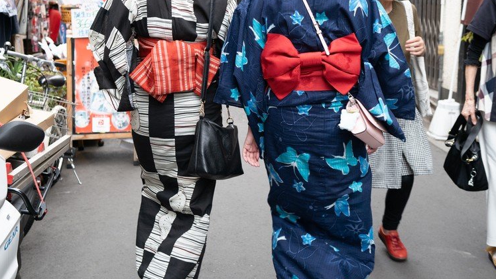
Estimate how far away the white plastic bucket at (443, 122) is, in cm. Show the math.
Endpoints: (452, 98), (437, 140)
Real size ≈ 38.2 cm
Size in pixels = √((452 − 437)² + (140 − 98)²) = 45 px
Focal length ≈ 650 px
Distance from the camera = focal length × real size ÷ size in pixels = 650 × 38.2 ÷ 45 = 551.8 cm
